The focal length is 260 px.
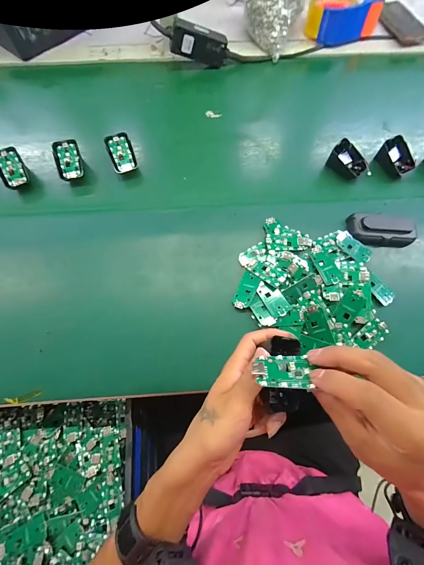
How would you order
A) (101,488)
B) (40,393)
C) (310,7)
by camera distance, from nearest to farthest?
(40,393) → (101,488) → (310,7)

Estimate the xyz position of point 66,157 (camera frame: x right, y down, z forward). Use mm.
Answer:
(-259, -223, 469)

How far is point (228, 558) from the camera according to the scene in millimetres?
259

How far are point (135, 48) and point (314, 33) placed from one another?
416mm

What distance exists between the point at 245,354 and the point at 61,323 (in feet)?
1.027

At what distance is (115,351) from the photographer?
458 millimetres

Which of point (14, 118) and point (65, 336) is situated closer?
point (65, 336)

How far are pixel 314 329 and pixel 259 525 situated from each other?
0.247 meters

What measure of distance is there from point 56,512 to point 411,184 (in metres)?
0.837

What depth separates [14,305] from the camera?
39.7 centimetres

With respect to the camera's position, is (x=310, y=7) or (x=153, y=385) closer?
(x=153, y=385)

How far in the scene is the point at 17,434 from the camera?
43.2 cm

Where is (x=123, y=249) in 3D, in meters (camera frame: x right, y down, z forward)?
(-0.170, -0.064, 0.505)

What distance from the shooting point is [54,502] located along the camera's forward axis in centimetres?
41.5

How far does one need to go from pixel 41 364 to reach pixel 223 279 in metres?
0.299

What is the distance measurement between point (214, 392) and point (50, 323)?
0.998ft

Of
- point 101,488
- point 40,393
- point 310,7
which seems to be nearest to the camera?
point 40,393

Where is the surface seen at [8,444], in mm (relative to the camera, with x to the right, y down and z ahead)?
(-327, 260, 423)

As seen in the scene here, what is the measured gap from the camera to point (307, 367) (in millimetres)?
221

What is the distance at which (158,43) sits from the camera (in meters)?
0.601

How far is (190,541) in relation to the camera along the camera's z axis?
0.343 m

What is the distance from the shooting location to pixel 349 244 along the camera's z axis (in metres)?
0.438

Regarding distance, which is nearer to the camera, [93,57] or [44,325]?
[44,325]
